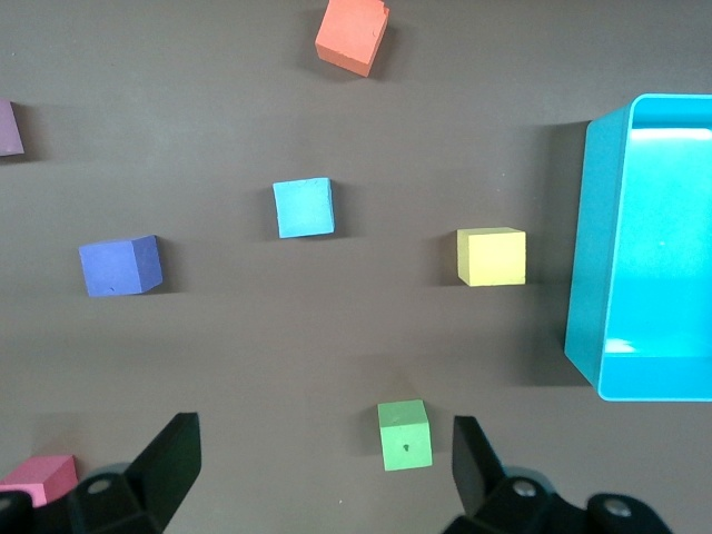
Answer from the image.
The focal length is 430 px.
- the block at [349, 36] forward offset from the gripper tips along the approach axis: 31.3 cm
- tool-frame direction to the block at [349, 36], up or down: up
